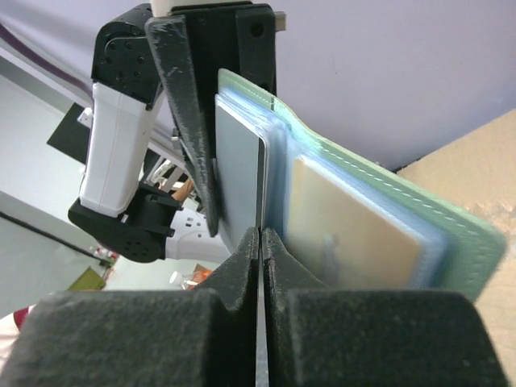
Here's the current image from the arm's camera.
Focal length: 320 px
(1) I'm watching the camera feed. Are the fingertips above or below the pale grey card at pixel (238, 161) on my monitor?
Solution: below
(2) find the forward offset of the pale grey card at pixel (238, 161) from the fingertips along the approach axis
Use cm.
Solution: about 3.0 cm
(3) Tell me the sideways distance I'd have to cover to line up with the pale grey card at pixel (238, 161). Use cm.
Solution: left 1.1 cm
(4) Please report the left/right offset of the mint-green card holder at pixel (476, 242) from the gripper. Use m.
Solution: right 0.049 m
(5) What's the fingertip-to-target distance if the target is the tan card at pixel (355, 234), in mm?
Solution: about 57 mm
